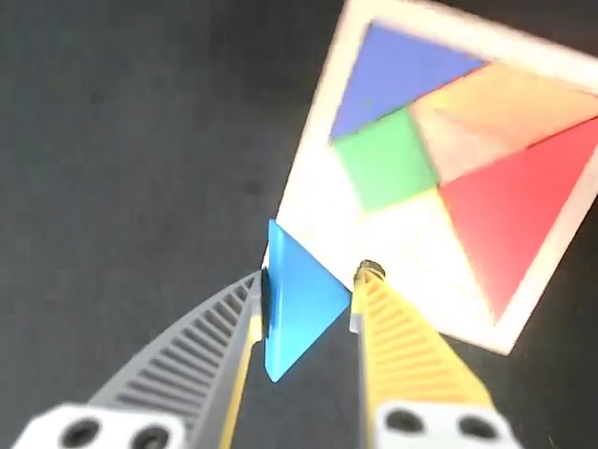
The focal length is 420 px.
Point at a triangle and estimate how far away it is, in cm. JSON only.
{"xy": [399, 65], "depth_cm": 16.5}
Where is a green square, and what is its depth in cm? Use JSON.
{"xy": [385, 159], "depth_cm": 17.7}
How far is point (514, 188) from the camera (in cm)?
17.3
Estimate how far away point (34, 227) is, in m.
0.213
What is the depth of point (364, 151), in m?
0.177
